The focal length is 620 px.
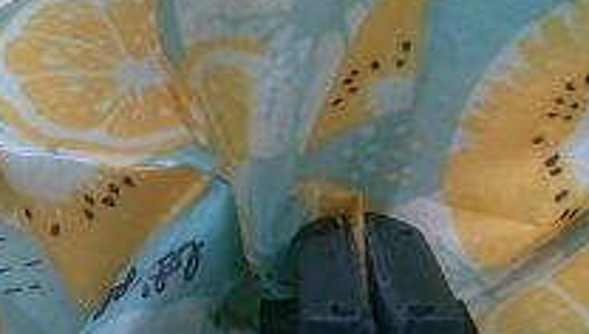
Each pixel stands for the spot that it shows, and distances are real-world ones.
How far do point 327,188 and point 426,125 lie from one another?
0.065 ft

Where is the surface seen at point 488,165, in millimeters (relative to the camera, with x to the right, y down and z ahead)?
(34, 0, 107)

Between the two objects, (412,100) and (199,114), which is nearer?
(199,114)

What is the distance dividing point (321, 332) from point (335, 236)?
0.077 ft

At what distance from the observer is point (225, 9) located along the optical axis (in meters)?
0.08

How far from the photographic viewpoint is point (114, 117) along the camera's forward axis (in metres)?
0.10

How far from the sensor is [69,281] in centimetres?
11.1

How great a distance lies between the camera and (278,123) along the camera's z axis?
88mm

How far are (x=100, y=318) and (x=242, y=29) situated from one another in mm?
45

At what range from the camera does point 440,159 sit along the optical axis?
0.353 feet

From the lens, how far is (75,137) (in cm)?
10.9

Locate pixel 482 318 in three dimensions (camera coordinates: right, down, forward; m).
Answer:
(0.031, 0.025, 0.099)

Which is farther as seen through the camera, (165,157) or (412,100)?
(412,100)

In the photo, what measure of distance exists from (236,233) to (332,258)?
0.59 inches

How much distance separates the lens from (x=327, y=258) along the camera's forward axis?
9.1 centimetres

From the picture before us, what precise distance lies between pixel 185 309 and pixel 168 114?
0.03 meters

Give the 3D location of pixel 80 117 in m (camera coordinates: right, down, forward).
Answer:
(-0.036, -0.008, 0.106)

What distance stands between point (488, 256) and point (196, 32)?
0.06 m

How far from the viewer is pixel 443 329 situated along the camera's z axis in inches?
2.99

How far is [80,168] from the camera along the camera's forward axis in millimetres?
105

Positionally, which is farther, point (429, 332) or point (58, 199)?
point (58, 199)
